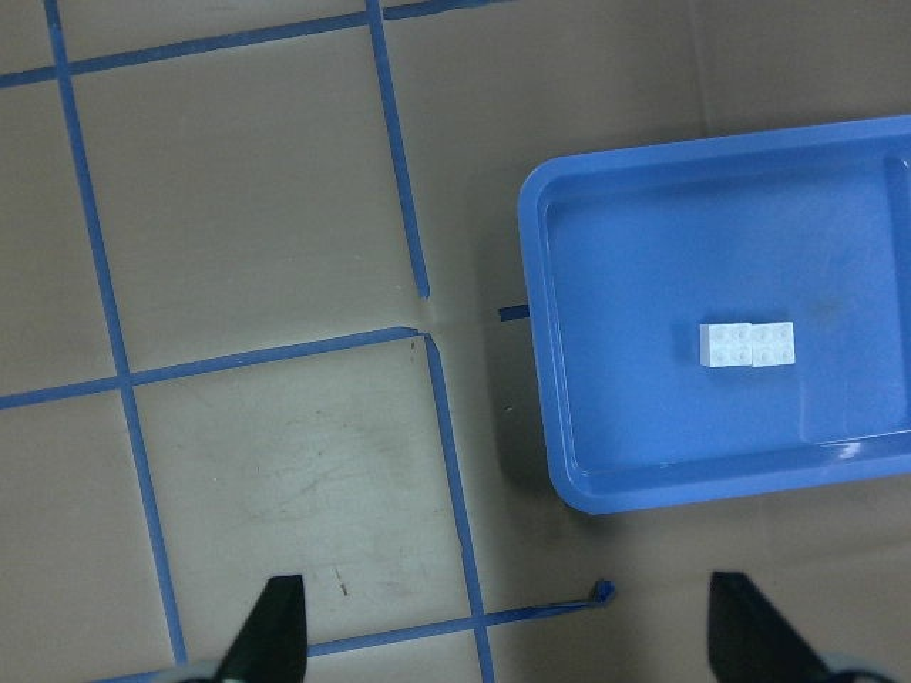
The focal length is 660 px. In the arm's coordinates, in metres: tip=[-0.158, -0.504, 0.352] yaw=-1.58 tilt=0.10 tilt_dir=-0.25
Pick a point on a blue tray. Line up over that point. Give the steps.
Blue tray: pixel (649, 242)
Spot straight below the gripper: (468, 409)
Gap right in the image ≈ 0.142 m
Gap up in the image ≈ 0.127 m
Image right, in the arm's axes = (cos(yaw), sin(yaw)) = (cos(-1.58), sin(-1.58)) = (-0.009, -1.000)
Image up, in the arm's axes = (-sin(yaw), cos(yaw)) = (1.000, -0.009)
Move = gap right × image right + gap up × image up = 0.142 × (-0.009, -1.000) + 0.127 × (1.000, -0.009) = (0.126, -0.143) m
Goal = tip + move = (-0.158, -0.504) + (0.126, -0.143) = (-0.032, -0.647) m
Distance to move = √(0.126² + (-0.143)²) = 0.191 m
Lined up before moving (within 0.02 m)? 0.191 ≥ 0.02, so no
